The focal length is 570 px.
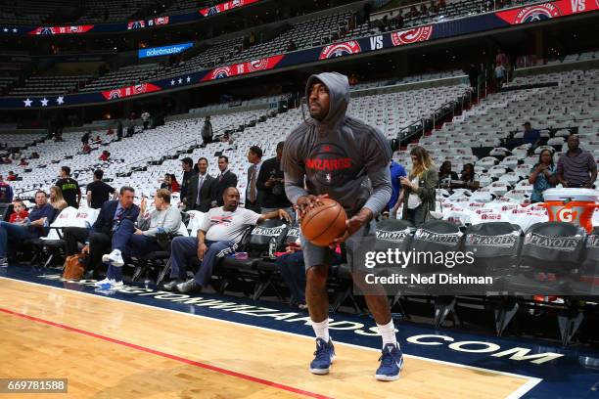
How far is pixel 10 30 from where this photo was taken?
35250 millimetres

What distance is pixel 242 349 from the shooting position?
361 cm

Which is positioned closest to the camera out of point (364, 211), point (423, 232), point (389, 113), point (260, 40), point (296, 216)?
point (364, 211)

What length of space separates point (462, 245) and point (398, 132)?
10027 millimetres

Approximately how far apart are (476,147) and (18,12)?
35421 mm

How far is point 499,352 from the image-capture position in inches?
139

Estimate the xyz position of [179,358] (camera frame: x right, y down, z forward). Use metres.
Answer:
(-0.71, 0.94, 3.35)

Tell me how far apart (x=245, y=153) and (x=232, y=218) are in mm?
11053

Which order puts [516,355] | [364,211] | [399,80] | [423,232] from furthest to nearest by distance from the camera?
1. [399,80]
2. [423,232]
3. [516,355]
4. [364,211]

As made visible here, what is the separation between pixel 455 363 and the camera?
130 inches

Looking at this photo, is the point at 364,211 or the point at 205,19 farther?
the point at 205,19

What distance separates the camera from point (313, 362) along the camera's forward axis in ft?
10.1

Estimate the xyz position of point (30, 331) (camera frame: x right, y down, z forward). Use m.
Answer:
(-1.93, 0.95, 4.08)

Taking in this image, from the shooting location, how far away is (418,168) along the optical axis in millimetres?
5805

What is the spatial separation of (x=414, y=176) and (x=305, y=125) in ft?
9.84

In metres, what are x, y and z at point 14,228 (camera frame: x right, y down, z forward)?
(-4.45, 0.45, 8.85)

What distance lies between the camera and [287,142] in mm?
3150

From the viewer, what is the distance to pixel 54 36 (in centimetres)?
3653

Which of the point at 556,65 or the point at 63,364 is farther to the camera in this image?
the point at 556,65

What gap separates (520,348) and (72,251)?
6040 mm

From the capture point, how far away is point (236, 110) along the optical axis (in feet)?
86.9

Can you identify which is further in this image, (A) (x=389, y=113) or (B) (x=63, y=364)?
(A) (x=389, y=113)

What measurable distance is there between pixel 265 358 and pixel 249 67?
2273 cm
